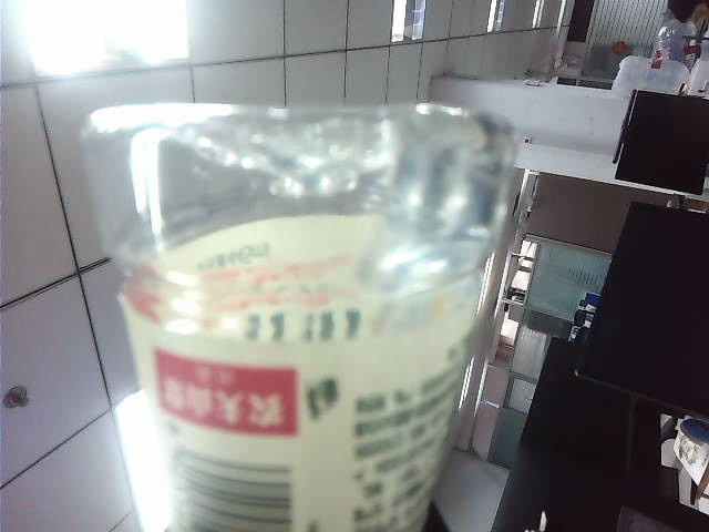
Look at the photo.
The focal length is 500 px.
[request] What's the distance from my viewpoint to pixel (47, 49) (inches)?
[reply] Roughly 52.9 inches
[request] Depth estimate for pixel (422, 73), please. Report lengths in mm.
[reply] Roughly 3502 millimeters
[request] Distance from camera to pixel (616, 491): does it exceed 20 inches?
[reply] Yep
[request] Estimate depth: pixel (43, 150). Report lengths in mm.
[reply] Roughly 1385 millimeters
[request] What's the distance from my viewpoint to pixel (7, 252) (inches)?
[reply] Roughly 53.8 inches
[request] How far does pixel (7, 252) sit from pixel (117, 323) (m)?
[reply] Roughly 0.479 meters
